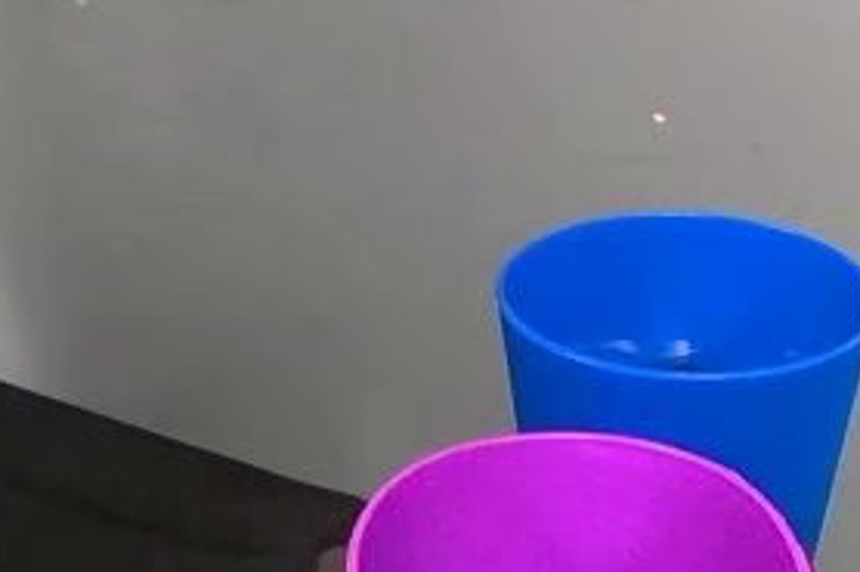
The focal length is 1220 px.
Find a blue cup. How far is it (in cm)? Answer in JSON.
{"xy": [706, 332], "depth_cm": 23.1}
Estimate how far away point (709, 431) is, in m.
0.185
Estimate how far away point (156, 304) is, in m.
0.907
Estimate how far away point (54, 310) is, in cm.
97.2
